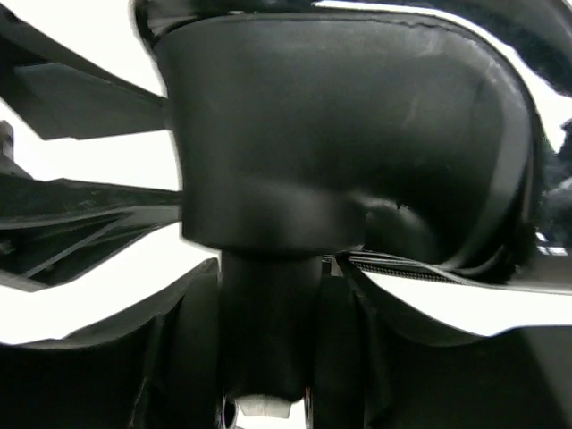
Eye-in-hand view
1. Am I right that the point at (204, 319) is closer to the camera than the point at (118, 274), or not?
Yep
2. which is nearer, the point at (103, 338) or the point at (245, 130)
The point at (103, 338)
3. The point at (161, 158) and the point at (5, 29): which of them is farther from the lens?
The point at (161, 158)
4. Quick one: depth of the point at (305, 248)?
95 mm
5. The point at (5, 29) to the point at (245, 130), how far?
109 mm
